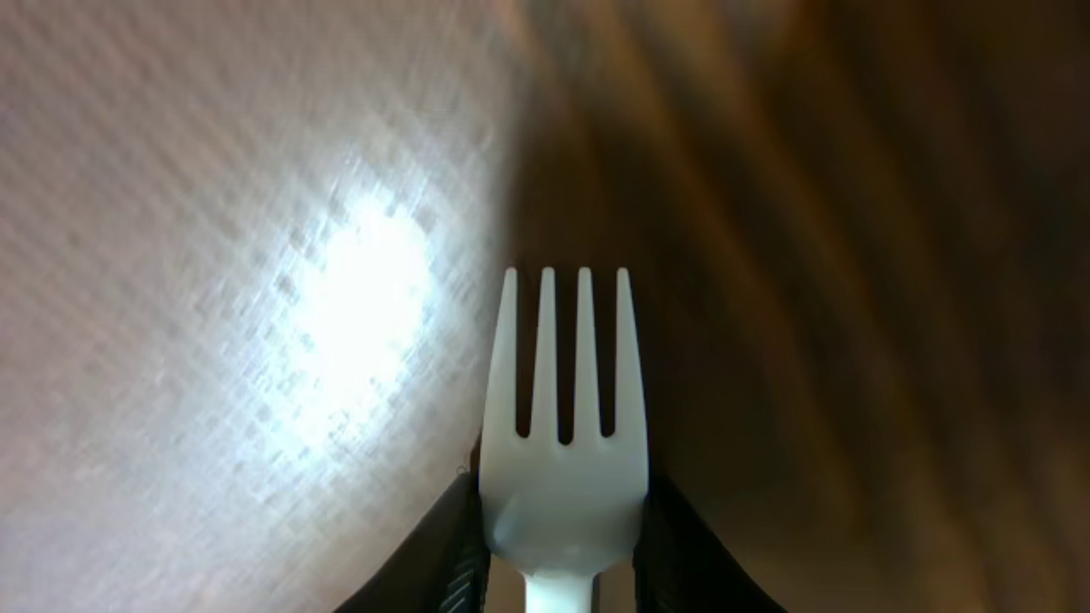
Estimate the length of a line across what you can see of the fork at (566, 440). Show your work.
True span ≈ 2.4 cm
Edges: (482, 440), (646, 440)
Apparent span = 646 - 482 = 164 px
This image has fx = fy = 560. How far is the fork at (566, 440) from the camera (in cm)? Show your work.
Depth = focal length * true span / apparent span = 560 * 2.4 / 164 = 8.2 cm
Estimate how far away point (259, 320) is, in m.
0.087
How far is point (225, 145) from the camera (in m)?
0.075
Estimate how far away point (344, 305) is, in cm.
8.5
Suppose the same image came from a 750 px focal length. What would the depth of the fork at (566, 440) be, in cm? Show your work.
Depth = focal length * true span / apparent span = 750 * 2.4 / 164 = 11.0 cm
